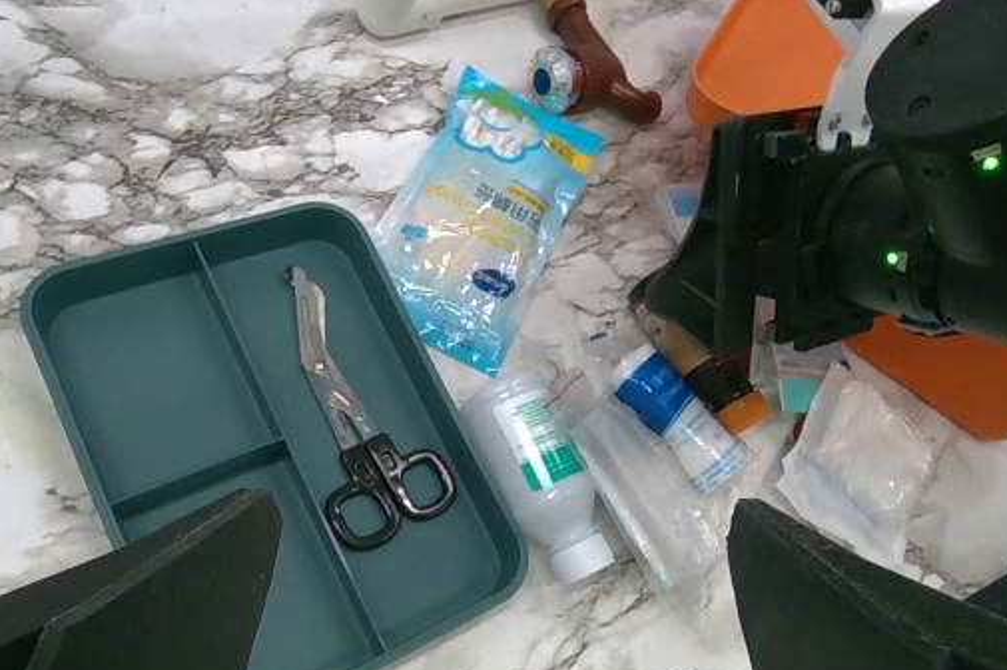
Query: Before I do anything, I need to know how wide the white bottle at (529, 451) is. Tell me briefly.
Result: The white bottle at (529, 451) measures 4.0 centimetres across.
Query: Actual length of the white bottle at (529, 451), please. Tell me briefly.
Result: Along its longest axis, the white bottle at (529, 451) measures 9.9 centimetres.
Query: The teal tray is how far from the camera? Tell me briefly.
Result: The z-distance from the camera to the teal tray is 36.4 centimetres.
